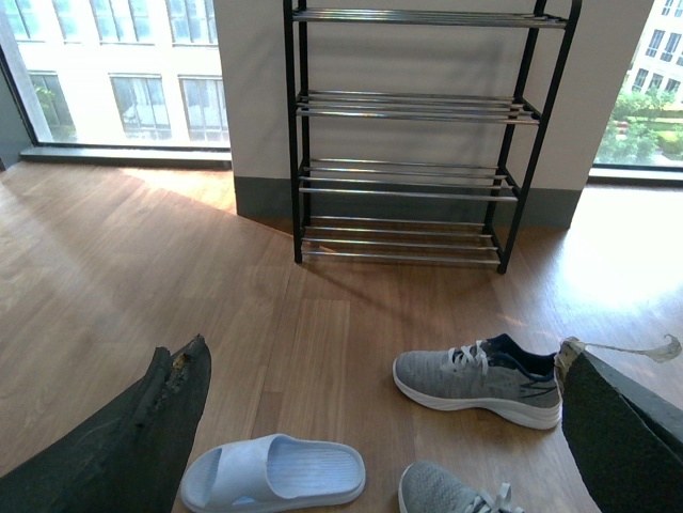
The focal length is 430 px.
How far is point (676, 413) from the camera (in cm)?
7.4
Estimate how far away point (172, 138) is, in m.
1.63
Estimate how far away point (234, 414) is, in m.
0.67
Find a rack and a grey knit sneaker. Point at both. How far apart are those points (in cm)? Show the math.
Rack: pixel (345, 235), depth ≈ 114.1 cm
Grey knit sneaker: pixel (492, 374), depth ≈ 64.0 cm
Gap in the image plane ≈ 32.4 cm
Depth gap = 114.1 − 64.0 = 50.1 cm
Total distance = √(gap in the image plane² + depth gap²) = √(32.4² + 50.1²) = 59.7 cm
